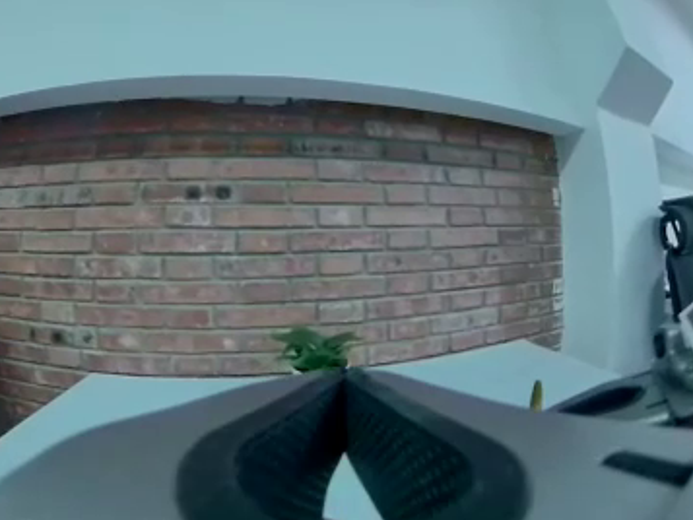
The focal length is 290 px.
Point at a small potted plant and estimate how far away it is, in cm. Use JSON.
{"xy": [305, 350], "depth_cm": 49.6}
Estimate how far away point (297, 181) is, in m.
0.69
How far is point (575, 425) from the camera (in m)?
0.06
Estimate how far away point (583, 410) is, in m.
0.17
